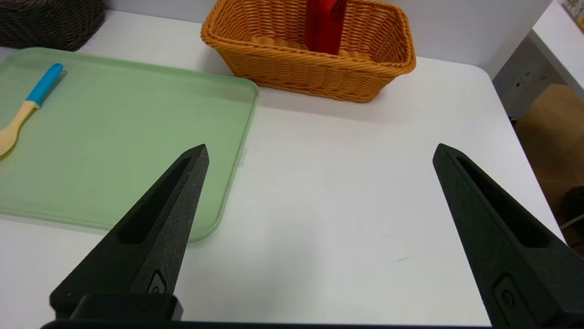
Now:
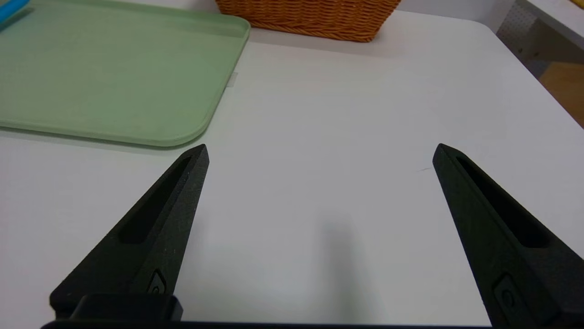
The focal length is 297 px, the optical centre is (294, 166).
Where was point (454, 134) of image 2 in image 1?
[434, 216]
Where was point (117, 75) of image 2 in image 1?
[144, 156]
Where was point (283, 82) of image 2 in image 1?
[287, 159]
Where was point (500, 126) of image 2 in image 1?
hidden
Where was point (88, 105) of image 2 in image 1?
[124, 193]
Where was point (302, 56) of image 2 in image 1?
[306, 124]
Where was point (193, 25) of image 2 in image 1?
[207, 87]
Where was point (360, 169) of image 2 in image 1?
[348, 259]
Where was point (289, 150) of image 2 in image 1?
[291, 240]
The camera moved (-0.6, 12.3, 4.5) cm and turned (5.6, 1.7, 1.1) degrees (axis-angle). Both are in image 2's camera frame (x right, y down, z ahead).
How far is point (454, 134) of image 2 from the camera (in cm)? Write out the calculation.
Same point in image 1: (434, 216)
Lens distortion: small
Without the rotation = (434, 216) rotated by (-5.6, -1.7, -1.1) degrees = (427, 243)
Shift in y = 243 - 134 = 109 px
Pixels from centre = 243 - 166 = 77 px
Depth = (focal length * move down - pixels from centre * move ahead) / shift = (297 * 12.3 - 77 * 4.5) / 109 = (3653.1 - 346.5) / 109 = 3306.6 / 109 = 30.3 cm
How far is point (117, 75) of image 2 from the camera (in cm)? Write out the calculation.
Same point in image 1: (144, 156)
Lens distortion: small
Without the rotation = (144, 156) rotated by (-5.6, -1.7, -1.1) degrees = (133, 188)
Shift in y = 188 - 75 = 113 px
Pixels from centre = 188 - 166 = 22 px
Depth = (focal length * move down - pixels from centre * move ahead) / shift = (297 * 12.3 - 22 * 4.5) / 113 = (3653.1 - 99) / 113 = 3554.1 / 113 = 31.5 cm
